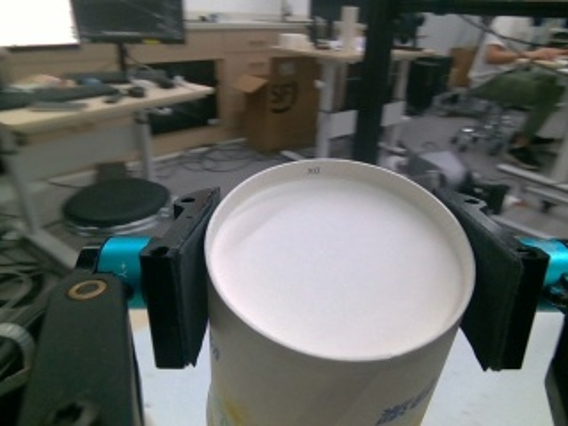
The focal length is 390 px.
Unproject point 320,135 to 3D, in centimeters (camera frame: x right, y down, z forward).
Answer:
(22.6, -47.7, 238.0)

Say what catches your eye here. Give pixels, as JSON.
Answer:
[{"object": "cup", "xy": [341, 258]}]

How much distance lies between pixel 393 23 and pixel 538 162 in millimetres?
2046

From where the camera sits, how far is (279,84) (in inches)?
99.89

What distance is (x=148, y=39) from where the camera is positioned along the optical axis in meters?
1.665

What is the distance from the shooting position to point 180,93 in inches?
60.87

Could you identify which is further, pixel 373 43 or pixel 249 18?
pixel 249 18

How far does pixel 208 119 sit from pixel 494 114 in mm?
2552

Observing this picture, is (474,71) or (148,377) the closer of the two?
(148,377)

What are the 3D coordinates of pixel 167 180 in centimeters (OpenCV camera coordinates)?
(-70.3, -19.9, 234.7)

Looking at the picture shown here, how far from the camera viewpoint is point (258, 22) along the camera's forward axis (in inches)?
112.29

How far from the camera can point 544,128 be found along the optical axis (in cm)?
326.9

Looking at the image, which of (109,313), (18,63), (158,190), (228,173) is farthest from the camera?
(228,173)

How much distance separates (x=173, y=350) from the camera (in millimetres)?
82

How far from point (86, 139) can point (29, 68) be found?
0.585 meters

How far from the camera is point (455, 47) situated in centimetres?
462.7

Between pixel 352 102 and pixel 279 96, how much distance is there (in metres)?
0.492

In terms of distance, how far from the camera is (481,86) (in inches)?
107.25
